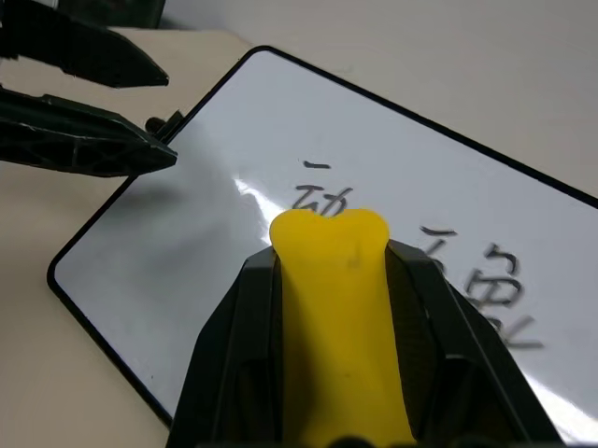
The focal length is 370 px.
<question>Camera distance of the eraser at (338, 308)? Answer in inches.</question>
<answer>Its depth is about 3.6 in.</answer>
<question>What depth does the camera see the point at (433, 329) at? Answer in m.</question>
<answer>About 0.064 m from the camera.</answer>
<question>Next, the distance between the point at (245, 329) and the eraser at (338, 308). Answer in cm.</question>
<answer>About 3.2 cm apart.</answer>
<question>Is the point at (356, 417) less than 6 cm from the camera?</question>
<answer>no</answer>
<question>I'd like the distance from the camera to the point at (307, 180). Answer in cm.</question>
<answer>20.4 cm from the camera.</answer>
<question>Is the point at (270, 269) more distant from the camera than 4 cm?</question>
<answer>yes</answer>
